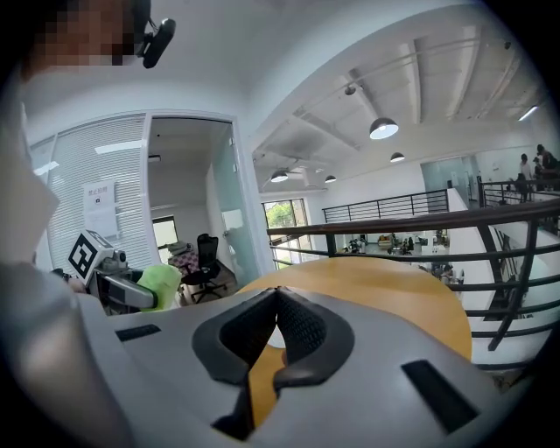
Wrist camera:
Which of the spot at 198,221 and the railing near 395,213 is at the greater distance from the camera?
The railing near 395,213, it's more distant.
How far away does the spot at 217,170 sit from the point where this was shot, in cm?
Roughly 193.9 cm.
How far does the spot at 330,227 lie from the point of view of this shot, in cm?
Depth: 98.3 cm.
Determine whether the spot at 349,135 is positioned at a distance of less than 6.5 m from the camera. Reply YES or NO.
YES
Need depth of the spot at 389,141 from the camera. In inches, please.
156.9 in from the camera.
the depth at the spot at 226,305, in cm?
Around 7.2 cm.
